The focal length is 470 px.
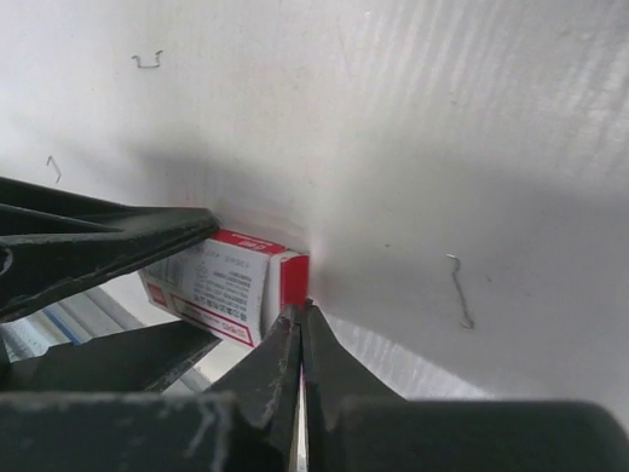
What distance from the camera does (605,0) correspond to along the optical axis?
8.9 centimetres

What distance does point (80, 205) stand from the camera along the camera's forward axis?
6.22 inches

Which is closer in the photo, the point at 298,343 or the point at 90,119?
the point at 298,343

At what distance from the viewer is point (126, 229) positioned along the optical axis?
14.7cm

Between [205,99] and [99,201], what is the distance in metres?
0.050

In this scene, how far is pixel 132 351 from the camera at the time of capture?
0.553 feet

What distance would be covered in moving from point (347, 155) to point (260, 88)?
1.46 inches

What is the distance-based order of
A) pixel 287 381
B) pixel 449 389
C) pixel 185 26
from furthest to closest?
pixel 185 26 → pixel 449 389 → pixel 287 381

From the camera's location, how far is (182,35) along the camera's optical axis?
163 mm

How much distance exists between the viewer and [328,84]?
13.1 centimetres

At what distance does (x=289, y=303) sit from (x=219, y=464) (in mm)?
119

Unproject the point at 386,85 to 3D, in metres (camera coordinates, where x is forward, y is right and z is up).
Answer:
(0.120, 0.018, 0.038)

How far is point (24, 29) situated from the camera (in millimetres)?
233

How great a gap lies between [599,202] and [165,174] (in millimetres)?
152

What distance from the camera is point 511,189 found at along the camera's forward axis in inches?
4.22

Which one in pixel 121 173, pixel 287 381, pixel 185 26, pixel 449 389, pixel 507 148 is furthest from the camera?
pixel 121 173

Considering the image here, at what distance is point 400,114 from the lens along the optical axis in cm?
12.0

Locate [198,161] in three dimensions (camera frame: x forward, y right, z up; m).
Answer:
(0.174, -0.043, 0.027)

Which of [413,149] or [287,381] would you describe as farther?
[413,149]

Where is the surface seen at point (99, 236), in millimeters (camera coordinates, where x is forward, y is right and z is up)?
(132, -61, 0)

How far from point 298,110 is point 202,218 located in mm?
50

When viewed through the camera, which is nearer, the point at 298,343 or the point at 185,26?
the point at 298,343

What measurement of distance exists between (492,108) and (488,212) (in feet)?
0.077
